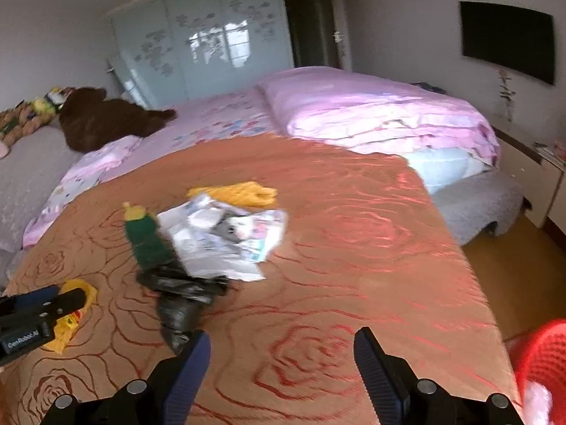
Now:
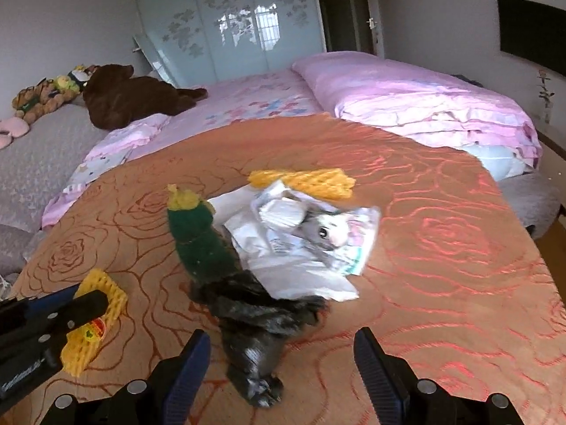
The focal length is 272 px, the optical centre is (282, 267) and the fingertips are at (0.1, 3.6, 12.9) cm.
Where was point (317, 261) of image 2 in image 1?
[234, 254]
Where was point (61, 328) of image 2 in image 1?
[54, 312]
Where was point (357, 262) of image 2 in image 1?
[260, 251]
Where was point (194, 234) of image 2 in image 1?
[143, 238]
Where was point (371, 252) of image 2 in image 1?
[279, 244]
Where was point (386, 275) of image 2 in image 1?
[291, 261]
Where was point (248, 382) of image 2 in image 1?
[172, 336]
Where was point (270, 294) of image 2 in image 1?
[189, 274]
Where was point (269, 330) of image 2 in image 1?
[185, 296]
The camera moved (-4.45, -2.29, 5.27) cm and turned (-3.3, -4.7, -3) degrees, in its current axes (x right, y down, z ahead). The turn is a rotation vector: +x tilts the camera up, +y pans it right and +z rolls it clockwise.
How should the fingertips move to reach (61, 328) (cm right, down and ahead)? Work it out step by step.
In image 1: (54, 312)
Lens distortion: too large to triangulate
Estimated depth ≈ 11.6 cm
Right of the camera ≈ -12.9 cm
Down from the camera ≈ 3.5 cm
Offset = (right, down, depth) - fingertips = (-12.9, 3.5, 11.6) - (0.1, 3.6, 12.9) = (-13.0, -0.1, -1.3) cm
Between the fingers? no
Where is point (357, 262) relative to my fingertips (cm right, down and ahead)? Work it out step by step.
In image 1: (260, 251)
Lens distortion: small
Without the rotation = (260, 251) rotated by (3.3, 4.7, 3) degrees = (284, 235)
Parallax in x = 284 - 357 = -73 px
Pixels from centre = 284 - 282 = 2 px
Depth = (focal length · move right - pixels from centre · move ahead) / parallax = (272 · (-4.45) - 2 · 5.27) / (-73) = (-1210.4 - 10.54) / (-73) = -1220.94 / (-73) = 16.7 cm
Right of the camera = (x - centre x) · depth / focal length = (357 - 282) · 16.7 / 272 = 4.6 cm
Down from the camera = (y - centre y) · depth / focal length = (262 - 267) · 16.7 / 272 = -0.3 cm
Offset = (right, down, depth) - fingertips = (4.6, -0.3, 16.7) - (0.1, 3.6, 12.9) = (4.5, -3.9, 3.8) cm
Between the fingers? no
